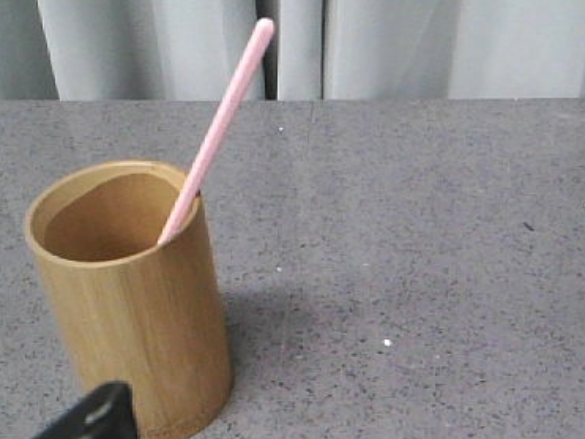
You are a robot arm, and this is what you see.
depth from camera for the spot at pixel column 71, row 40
About 70.0 cm.
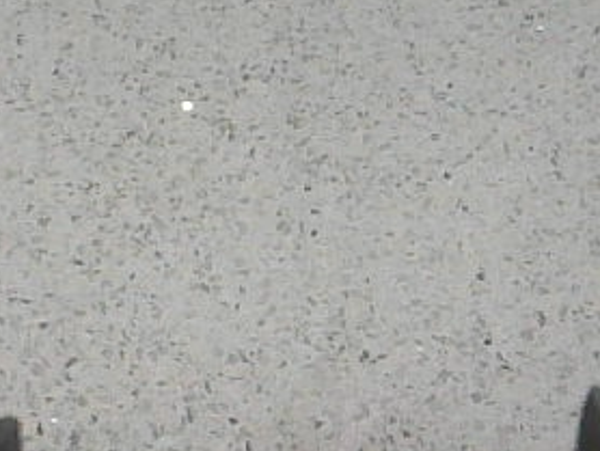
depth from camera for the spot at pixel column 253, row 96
About 32.0 cm.
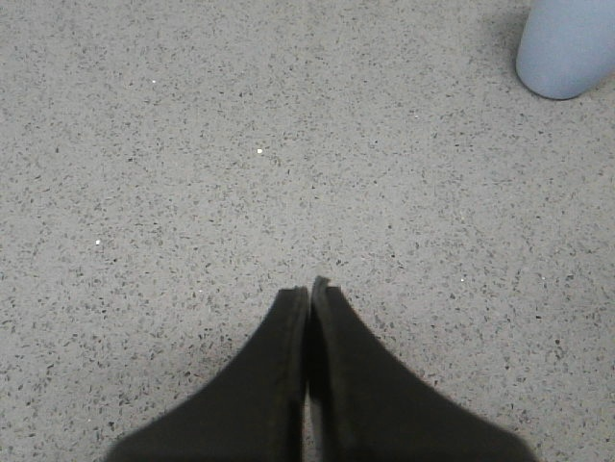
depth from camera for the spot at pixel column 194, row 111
About 33.1 cm.
